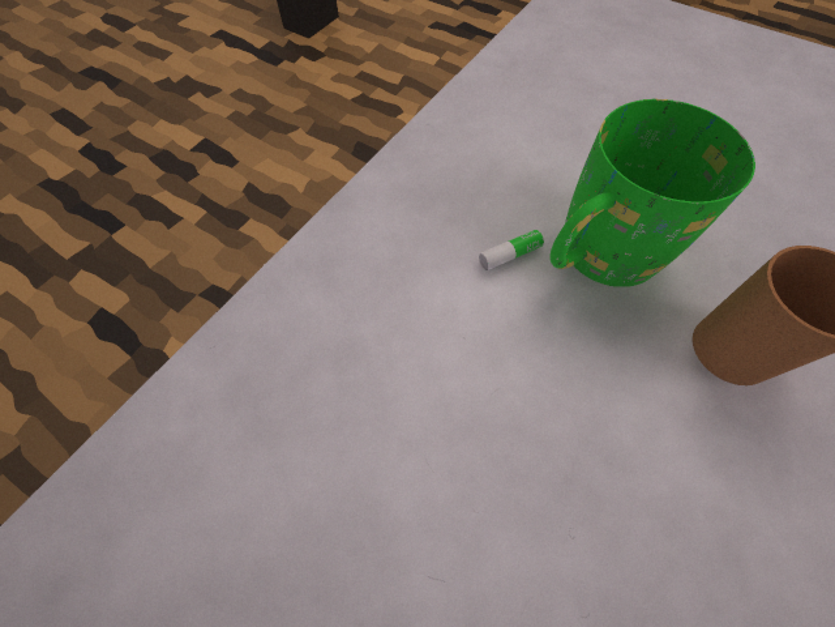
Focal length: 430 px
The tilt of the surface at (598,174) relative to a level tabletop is 90°.
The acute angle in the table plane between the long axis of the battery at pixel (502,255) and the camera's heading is 64°.
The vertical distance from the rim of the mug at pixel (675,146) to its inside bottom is 91 millimetres.
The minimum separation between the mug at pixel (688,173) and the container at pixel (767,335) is 36 millimetres.
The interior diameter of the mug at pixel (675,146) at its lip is 87 millimetres.
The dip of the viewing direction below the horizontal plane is 62°.
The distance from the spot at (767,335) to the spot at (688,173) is 128 millimetres.
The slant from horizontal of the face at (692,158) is 89°.
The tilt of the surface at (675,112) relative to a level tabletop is 90°.
